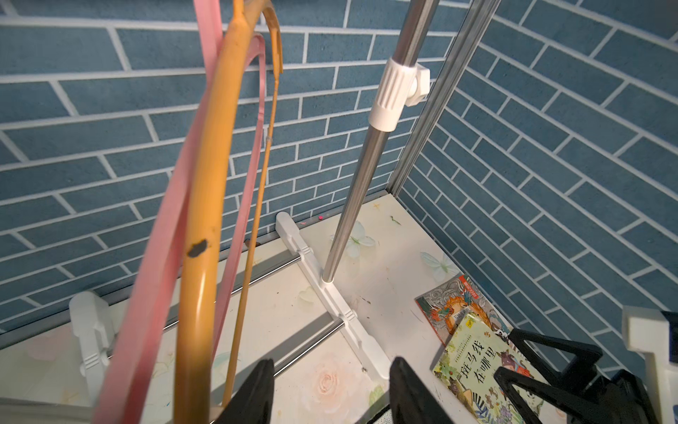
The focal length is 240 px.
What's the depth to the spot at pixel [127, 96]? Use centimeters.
I'd say 26.5 cm.
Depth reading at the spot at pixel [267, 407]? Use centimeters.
Roughly 8.2 cm from the viewpoint.
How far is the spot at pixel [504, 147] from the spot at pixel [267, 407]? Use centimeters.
About 60.5 cm.
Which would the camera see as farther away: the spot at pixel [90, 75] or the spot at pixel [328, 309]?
The spot at pixel [328, 309], it's more distant.
